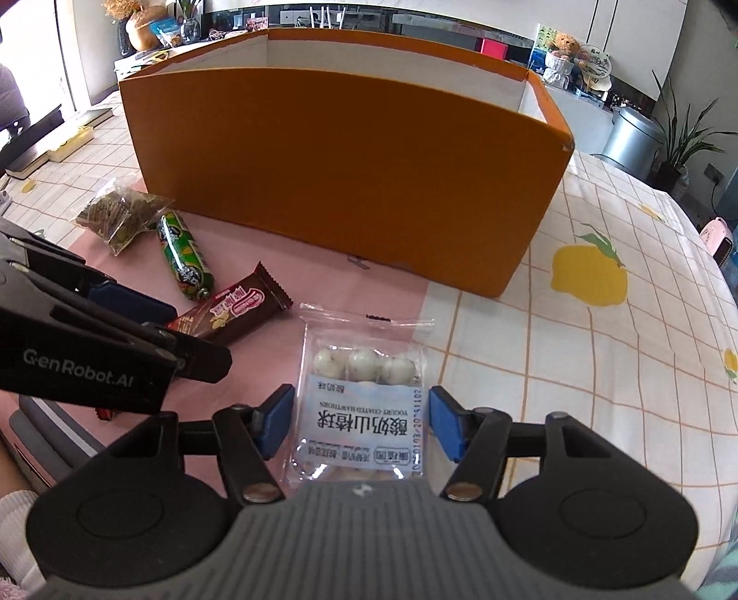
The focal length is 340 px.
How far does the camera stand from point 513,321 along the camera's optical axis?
0.197 metres

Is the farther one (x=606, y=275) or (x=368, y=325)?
(x=606, y=275)

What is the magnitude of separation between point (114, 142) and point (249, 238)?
326mm

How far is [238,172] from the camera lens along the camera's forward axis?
0.633 feet

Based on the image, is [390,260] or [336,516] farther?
[390,260]

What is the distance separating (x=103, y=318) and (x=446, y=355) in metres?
0.158

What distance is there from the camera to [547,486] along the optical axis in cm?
5.3

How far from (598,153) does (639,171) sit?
10.84 inches

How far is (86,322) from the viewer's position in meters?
0.074

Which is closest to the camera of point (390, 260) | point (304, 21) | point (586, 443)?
point (586, 443)

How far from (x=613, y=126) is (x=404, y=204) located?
5.227 ft

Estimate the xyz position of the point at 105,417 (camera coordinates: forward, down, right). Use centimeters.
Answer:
(13.2, 5.5, -13.4)

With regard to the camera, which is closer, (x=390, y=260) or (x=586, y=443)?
(x=586, y=443)

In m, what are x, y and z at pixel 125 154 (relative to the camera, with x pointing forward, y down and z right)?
(0.301, -0.183, -0.285)

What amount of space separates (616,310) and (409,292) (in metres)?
0.163

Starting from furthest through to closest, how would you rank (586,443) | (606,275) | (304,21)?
(304,21) > (606,275) > (586,443)

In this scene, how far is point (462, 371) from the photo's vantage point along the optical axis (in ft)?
0.571

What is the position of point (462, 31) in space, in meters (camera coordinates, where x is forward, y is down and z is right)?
(1.286, -1.422, 0.484)

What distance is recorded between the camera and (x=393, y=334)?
18.4 cm

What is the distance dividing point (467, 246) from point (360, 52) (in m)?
0.257

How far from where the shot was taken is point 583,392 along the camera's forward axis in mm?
169

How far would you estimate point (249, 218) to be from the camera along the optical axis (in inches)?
8.70

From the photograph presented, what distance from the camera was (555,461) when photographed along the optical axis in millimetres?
61
